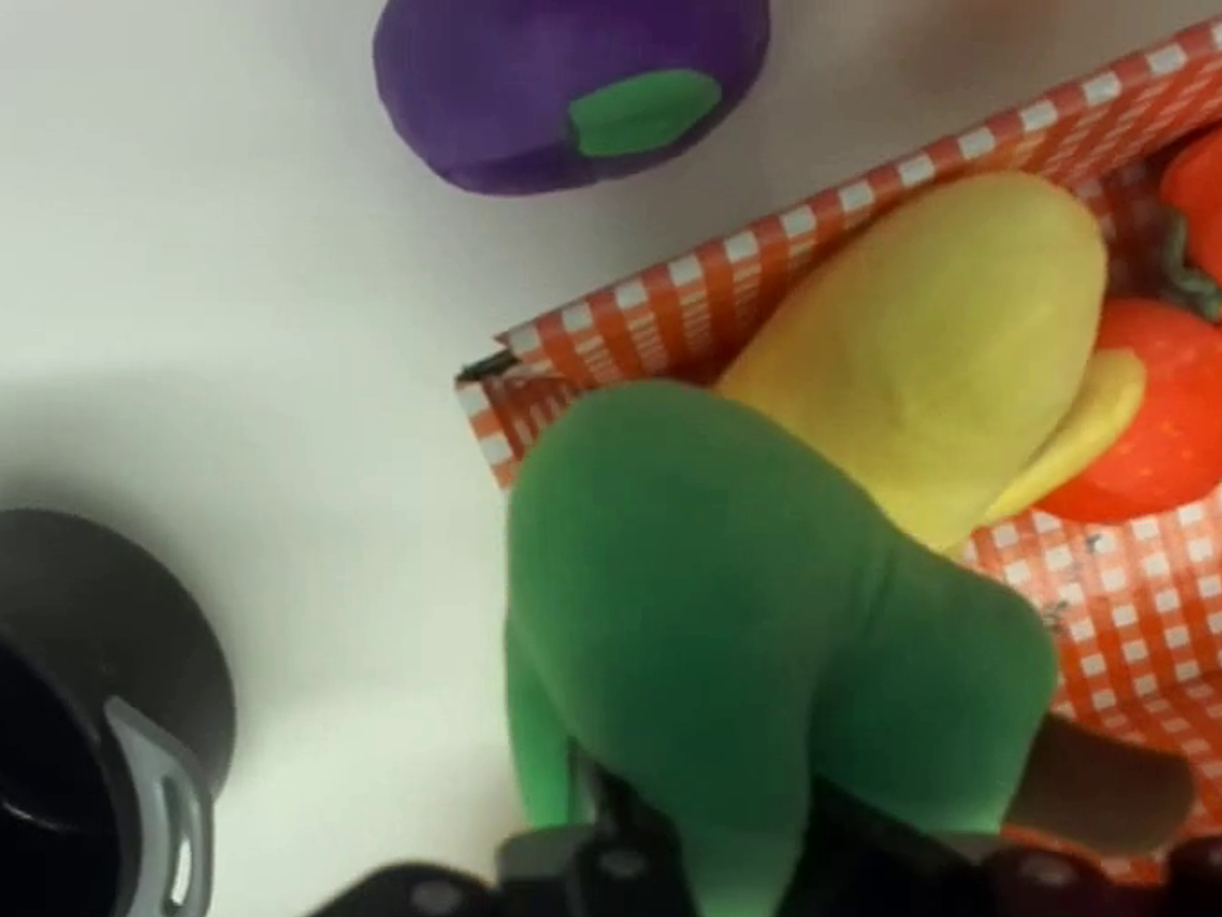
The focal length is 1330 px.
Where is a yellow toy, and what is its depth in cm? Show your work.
Position in the image: (937, 348)
Endpoints: (838, 251), (1061, 426)
Apparent size = sqrt((1061 - 838)^2 + (426 - 251)^2) = 283 px
Real size: about 5.2 cm
Depth = focal length * real size / apparent size = 1330 * 5.2 / 283 = 24.4 cm
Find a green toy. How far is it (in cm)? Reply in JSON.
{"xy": [711, 601], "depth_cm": 14.7}
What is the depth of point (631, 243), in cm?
33.7
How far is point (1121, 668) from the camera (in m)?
0.347
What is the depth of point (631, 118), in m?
0.278
